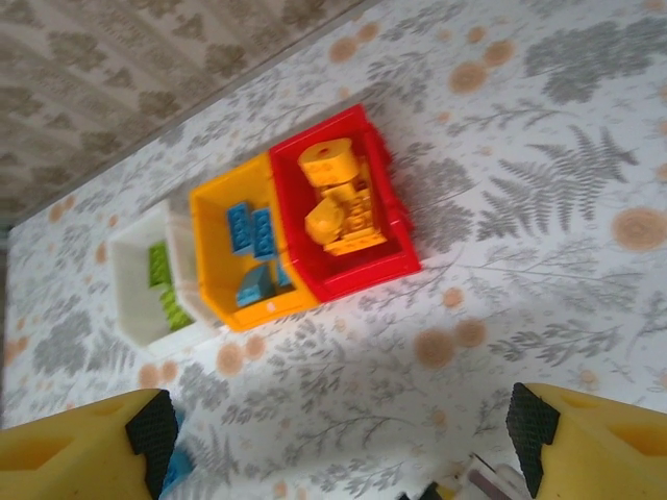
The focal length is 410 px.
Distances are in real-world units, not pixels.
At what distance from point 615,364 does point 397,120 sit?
33.6 centimetres

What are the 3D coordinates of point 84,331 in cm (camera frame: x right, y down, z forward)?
(-40.9, 13.3, 65.4)

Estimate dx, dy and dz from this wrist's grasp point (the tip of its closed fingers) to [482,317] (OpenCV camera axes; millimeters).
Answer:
(142, 31, 308)

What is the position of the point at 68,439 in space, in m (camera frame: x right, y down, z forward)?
(-0.046, 0.033, 0.069)

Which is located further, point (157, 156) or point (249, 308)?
point (157, 156)

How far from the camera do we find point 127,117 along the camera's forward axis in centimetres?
66.9

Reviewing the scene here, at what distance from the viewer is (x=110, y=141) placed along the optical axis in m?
0.710

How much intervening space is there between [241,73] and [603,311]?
58.4cm

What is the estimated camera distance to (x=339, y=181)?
435 mm

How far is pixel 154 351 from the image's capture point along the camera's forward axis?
527 mm

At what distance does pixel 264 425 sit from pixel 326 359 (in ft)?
0.368

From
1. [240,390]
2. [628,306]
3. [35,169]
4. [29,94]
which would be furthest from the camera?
[35,169]

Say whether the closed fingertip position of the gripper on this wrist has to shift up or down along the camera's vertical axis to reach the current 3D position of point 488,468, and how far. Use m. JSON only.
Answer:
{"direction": "down", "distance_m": 0.111}

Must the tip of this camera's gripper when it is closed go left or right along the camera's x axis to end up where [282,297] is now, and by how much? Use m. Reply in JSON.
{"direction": "left", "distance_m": 0.061}

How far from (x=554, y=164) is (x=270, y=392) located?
40.0cm

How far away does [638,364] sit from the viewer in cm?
34.0

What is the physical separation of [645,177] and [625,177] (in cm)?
1.5

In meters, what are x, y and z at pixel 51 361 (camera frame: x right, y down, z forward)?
(-0.479, 0.189, 0.675)

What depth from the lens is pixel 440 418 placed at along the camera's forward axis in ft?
1.306

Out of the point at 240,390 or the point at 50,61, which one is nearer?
the point at 240,390

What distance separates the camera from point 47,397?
2.164 feet

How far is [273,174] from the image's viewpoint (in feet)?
1.480

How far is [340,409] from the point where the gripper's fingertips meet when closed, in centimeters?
37.6

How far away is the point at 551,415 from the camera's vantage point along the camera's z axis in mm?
76

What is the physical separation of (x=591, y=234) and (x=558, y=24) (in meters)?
0.233

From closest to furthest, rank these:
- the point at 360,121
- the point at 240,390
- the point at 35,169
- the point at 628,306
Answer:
the point at 628,306
the point at 360,121
the point at 240,390
the point at 35,169

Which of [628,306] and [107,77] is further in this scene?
[107,77]
